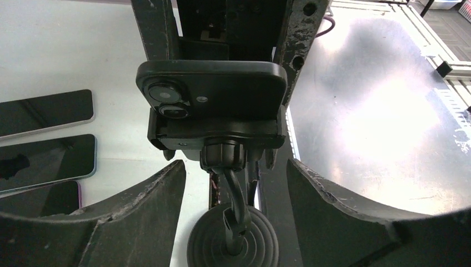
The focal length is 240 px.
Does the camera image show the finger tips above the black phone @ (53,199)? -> Yes.
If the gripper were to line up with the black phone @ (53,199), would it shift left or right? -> Pretty sure it's left.
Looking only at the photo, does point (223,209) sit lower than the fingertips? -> Yes.
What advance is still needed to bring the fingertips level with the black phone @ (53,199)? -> Approx. 4.6 cm.
